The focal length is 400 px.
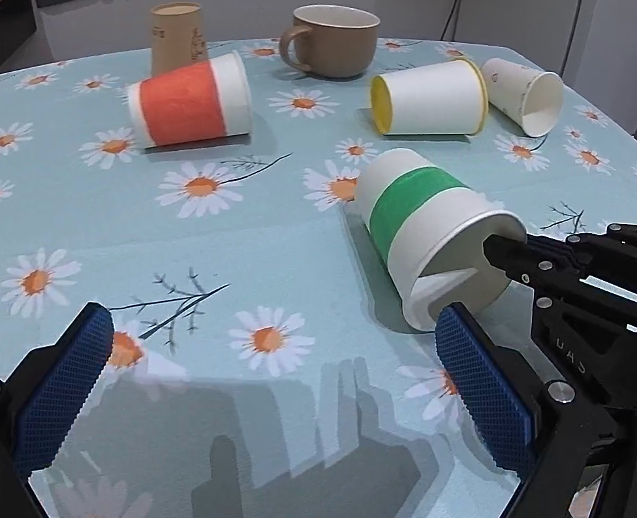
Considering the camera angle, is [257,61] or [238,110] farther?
[257,61]

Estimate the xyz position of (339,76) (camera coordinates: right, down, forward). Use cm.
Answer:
(2.6, -19.8, 40.9)

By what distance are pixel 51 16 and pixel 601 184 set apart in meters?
1.186

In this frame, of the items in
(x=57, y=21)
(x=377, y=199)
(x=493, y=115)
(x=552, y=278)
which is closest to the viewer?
(x=552, y=278)

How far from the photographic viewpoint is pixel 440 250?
0.566 feet

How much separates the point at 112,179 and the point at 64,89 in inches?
8.31

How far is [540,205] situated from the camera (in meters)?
0.299

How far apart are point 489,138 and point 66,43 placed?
1037 millimetres

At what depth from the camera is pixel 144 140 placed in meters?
0.275

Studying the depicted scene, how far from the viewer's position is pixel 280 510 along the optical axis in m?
0.144

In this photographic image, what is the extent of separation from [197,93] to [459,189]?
0.194 metres

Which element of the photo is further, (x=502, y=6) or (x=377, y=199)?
(x=502, y=6)

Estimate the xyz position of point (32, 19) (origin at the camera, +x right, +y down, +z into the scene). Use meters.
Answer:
(-0.727, -0.587, 0.697)

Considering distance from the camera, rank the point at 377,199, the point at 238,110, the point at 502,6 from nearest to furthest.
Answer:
the point at 377,199 < the point at 238,110 < the point at 502,6

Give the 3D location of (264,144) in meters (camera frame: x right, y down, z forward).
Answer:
(-0.043, -0.092, 0.315)

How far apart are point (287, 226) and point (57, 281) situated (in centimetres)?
14.8

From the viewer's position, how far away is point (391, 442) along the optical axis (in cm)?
17.0

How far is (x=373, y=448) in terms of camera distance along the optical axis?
0.167m

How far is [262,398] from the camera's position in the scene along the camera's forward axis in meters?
0.179

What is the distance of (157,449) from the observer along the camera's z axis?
154 millimetres

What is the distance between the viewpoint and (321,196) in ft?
0.914

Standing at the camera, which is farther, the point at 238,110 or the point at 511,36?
the point at 511,36

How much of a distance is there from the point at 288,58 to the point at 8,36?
0.744 m
